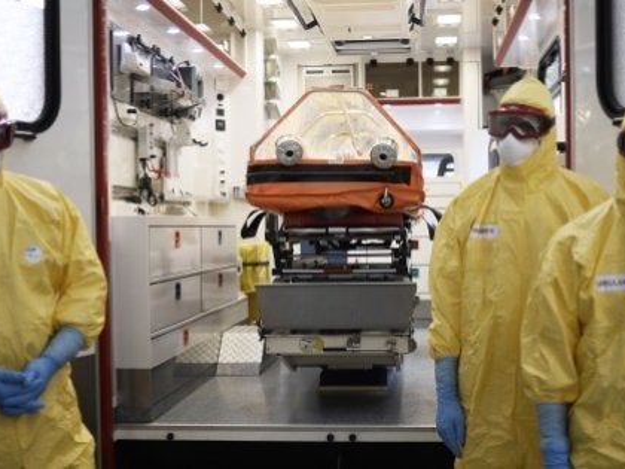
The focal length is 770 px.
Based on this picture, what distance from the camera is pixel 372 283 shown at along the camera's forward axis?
12.5 ft

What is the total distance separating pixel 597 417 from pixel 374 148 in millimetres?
2231

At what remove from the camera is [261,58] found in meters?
9.23

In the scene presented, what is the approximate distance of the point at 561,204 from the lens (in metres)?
2.54

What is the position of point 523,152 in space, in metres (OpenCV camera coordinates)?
(0.69, -0.27, 2.51)

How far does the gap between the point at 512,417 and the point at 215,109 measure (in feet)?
21.7

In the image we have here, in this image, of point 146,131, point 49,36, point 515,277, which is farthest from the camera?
point 146,131

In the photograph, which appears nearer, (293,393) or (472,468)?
(472,468)

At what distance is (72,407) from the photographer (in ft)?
7.98

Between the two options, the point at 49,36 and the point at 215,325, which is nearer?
the point at 49,36

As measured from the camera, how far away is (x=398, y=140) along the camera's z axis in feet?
14.2

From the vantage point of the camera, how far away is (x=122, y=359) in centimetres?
381

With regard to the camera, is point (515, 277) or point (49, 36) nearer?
point (515, 277)

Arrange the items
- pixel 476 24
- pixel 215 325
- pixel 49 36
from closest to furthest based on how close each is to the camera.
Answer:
pixel 49 36 → pixel 215 325 → pixel 476 24

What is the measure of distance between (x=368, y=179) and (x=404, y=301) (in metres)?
0.64

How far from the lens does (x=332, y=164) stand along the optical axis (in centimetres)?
391

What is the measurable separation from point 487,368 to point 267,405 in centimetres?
182

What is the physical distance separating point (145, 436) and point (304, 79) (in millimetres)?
8447

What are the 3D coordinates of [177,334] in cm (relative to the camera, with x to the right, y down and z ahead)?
(-74, 55, 425)

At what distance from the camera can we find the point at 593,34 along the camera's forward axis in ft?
9.94

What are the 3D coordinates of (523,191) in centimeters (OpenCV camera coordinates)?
(71, -15, 257)

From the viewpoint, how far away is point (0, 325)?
2273 mm

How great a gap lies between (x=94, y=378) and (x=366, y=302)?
132cm
